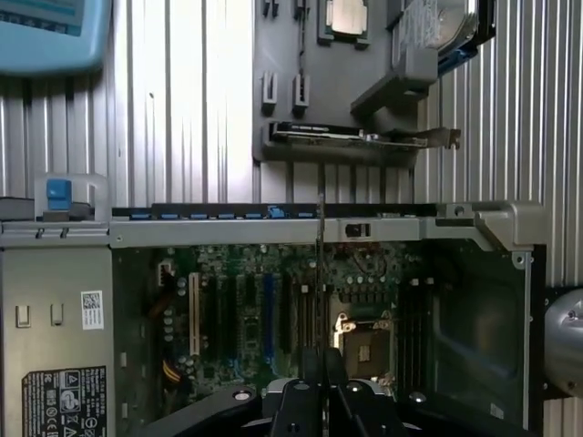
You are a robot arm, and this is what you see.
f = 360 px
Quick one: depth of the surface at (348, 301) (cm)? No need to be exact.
42cm.
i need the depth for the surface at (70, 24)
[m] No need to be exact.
0.35m.
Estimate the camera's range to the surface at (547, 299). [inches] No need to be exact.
20in.
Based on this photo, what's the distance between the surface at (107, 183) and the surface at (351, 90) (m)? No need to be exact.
0.30m.
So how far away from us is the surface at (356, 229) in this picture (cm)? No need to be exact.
27cm.
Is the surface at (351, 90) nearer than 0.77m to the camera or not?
Yep.
